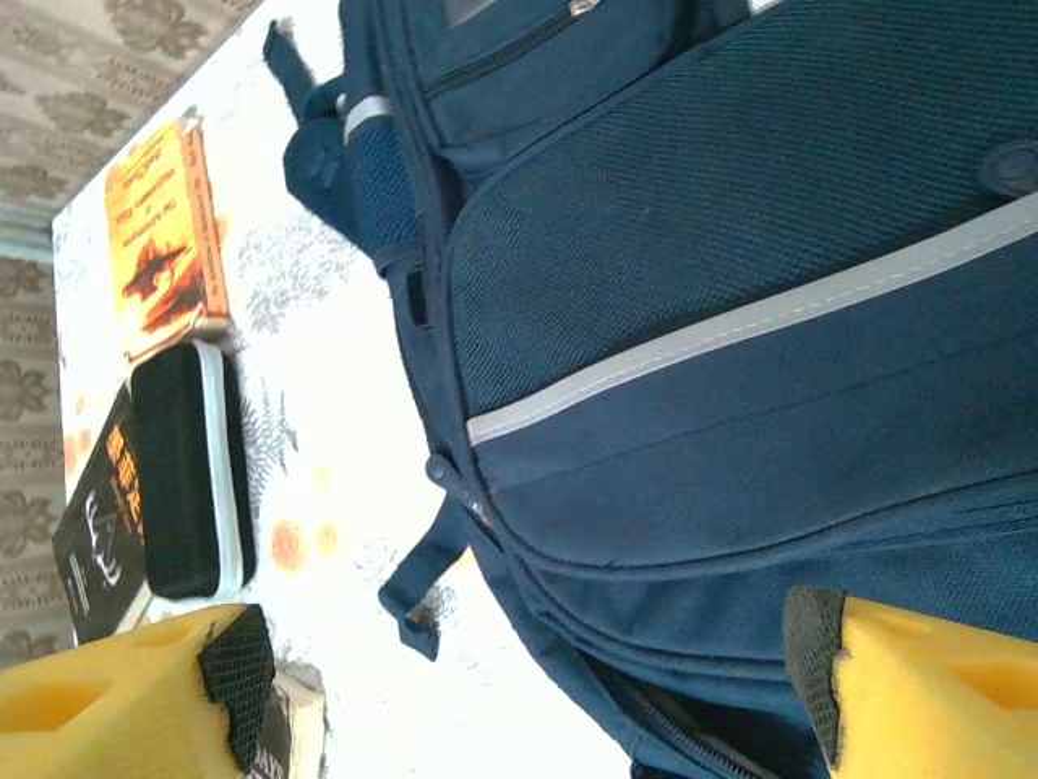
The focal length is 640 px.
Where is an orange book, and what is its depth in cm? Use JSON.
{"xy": [164, 242], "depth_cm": 47.3}
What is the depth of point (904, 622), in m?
0.079
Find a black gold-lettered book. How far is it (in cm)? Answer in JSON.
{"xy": [99, 539], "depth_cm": 53.3}
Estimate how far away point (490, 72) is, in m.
0.259
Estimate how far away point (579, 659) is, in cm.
22.6
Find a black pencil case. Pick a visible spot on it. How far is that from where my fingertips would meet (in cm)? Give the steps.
Where the fingertips would meet: pixel (531, 630), depth ~ 9.3 cm
Black pencil case: pixel (200, 547), depth ~ 39.4 cm
Ahead = object depth - fingertip depth = 39.4 - 9.3 = 30.1 cm
Right of the fingertips ~ -20.4 cm
Down from the fingertips ~ 6.4 cm
Straight-line distance = sqrt(ahead**2 + right**2 + down**2) = sqrt(30.1**2 + (-20.4)**2 + 6.4**2) = 36.9 cm
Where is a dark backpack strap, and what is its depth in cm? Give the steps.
Position in the image: (441, 544)
Edges: (402, 642), (438, 512)
Size in the image = sqrt((438 - 402)**2 + (642 - 512)**2) = 135 px
Actual size ~ 7.3 cm
Distance = focal length * actual size / size in the image = 640 * 7.3 / 135 = 34.6 cm
